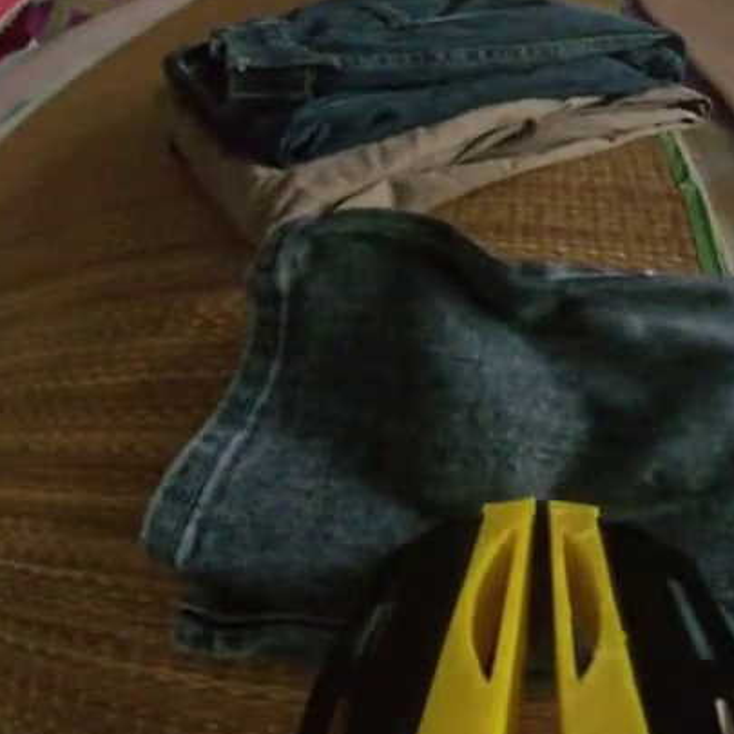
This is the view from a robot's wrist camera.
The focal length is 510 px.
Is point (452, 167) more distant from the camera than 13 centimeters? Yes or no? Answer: yes
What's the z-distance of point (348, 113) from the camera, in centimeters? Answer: 33 centimeters
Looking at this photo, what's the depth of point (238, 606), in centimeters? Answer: 19 centimeters
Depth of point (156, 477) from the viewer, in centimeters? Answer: 25 centimeters
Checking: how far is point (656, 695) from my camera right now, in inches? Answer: 2 inches
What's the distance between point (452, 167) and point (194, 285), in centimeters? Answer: 18 centimeters
